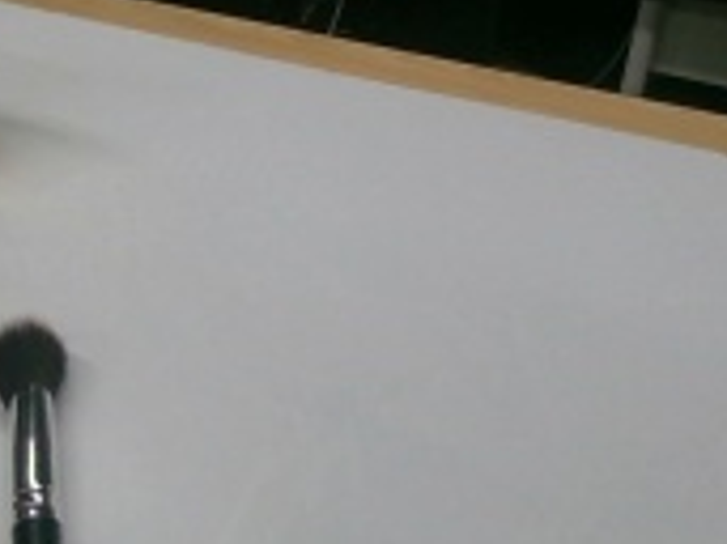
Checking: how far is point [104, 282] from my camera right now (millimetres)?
325 mm
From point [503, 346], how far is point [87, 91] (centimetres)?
27.0 cm
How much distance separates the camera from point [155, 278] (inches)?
12.9 in
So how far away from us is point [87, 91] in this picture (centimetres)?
46.2 cm
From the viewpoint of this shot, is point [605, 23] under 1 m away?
no
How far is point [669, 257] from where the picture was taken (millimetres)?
355 mm
